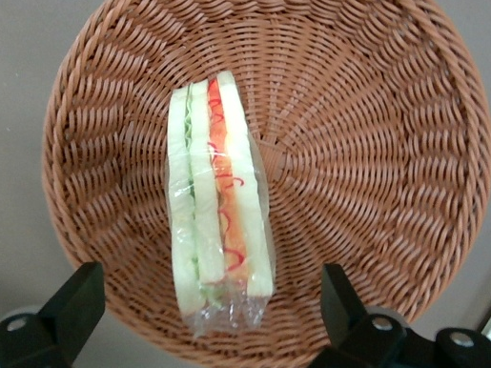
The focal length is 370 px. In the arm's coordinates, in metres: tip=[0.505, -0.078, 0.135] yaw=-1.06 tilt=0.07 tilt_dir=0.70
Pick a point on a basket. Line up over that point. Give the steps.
Basket: at (355, 90)
Where the gripper would land: (218, 253)
Offset right in the picture ≈ 0.094 m
Offset up in the picture ≈ 0.085 m
Picture right, in the arm's axes = (cos(yaw), sin(yaw)) = (cos(-1.06), sin(-1.06)) = (0.489, -0.872)
Picture up, in the arm's axes = (-sin(yaw), cos(yaw)) = (0.872, 0.489)
Move = offset right * picture right + offset up * picture up = 0.094 * (0.489, -0.872) + 0.085 * (0.872, 0.489) = (0.120, -0.040) m
Goal = tip + move = (0.505, -0.078) + (0.120, -0.040) = (0.625, -0.118) m
Distance to move = sqrt(0.120^2 + (-0.040)^2) = 0.126 m
Already lined up (within 0.02 m)? 0.126 >= 0.02, so no
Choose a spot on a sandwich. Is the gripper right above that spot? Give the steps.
Sandwich: at (218, 205)
Where the gripper would land: (218, 253)
Offset right in the picture ≈ -0.001 m
Offset up in the picture ≈ 0.019 m
Picture right, in the arm's axes = (cos(yaw), sin(yaw)) = (cos(-1.06), sin(-1.06)) = (0.489, -0.872)
Picture up, in the arm's axes = (-sin(yaw), cos(yaw)) = (0.872, 0.489)
Move = offset right * picture right + offset up * picture up = -0.001 * (0.489, -0.872) + 0.019 * (0.872, 0.489) = (0.016, 0.010) m
Goal = tip + move = (0.505, -0.078) + (0.016, 0.010) = (0.521, -0.068) m
Distance to move = sqrt(0.016^2 + 0.010^2) = 0.019 m
Lined up (within 0.02 m)? 0.019 < 0.02, so yes
